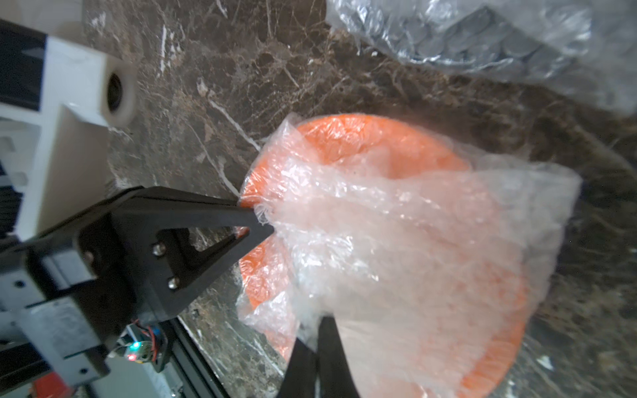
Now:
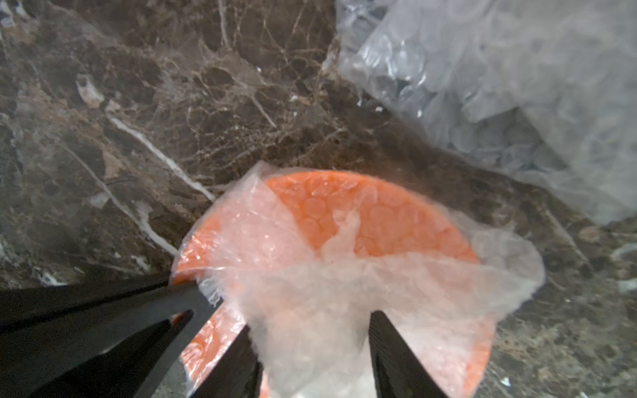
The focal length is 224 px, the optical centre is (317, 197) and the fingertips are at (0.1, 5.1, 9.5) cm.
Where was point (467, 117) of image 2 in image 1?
[435, 29]
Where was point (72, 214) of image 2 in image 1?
[188, 168]
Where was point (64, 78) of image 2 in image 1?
[192, 82]
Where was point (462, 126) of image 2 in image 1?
[432, 38]
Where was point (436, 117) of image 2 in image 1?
[400, 33]
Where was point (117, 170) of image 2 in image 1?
[211, 136]
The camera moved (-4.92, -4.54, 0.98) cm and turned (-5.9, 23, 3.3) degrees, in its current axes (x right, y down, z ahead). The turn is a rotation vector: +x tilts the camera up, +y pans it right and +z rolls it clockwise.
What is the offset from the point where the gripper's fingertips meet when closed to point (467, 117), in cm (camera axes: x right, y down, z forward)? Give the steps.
Same point in image 1: (435, 29)
Lens distortion: small
Without the rotation = (435, 29) rotated by (5.9, -23, -3.3) degrees = (331, 8)
Parallax in x = 331 - 467 = -136 px
Pixels from centre = 331 - 317 = 14 px
Depth = (focal length * move right - pixels from centre * move ahead) / parallax = (224 * (-4.92) - 14 * 0.98) / (-136) = (-1102.08 - 13.72) / (-136) = -1115.8 / (-136) = 8.2 cm
Right of the camera ~ 5.5 cm
Down from the camera ~ -2.7 cm
Offset = (right, down, depth) - fingertips = (5.5, -2.7, 8.2) - (0.1, 5.1, 9.5) = (5.4, -7.8, -1.3) cm
Is that point where the fingertips would close? no
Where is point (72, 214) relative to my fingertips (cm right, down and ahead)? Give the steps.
Same point in image 1: (188, 168)
Lens distortion: small
Without the rotation = (188, 168) rotated by (5.9, -23, -3.3) degrees = (11, 140)
Parallax in y = 140 - 214 = -74 px
Pixels from centre = 140 - 197 = -57 px
Depth = (focal length * move down - pixels from centre * move ahead) / parallax = (224 * (-4.54) - (-57) * 0.98) / (-74) = (-1016.96 - (-55.86)) / (-74) = -961.1 / (-74) = 13.0 cm
Right of the camera = (x - centre x) * depth / focal length = (72 - 317) * 13.0 / 224 = -14.2 cm
Down from the camera = (y - centre y) * depth / focal length = (214 - 197) * 13.0 / 224 = 1.0 cm
Offset = (right, down, depth) - fingertips = (-14.2, 1.0, 13.0) - (0.1, 5.1, 9.5) = (-14.3, -4.1, 3.5) cm
Is that point where the fingertips would close? no
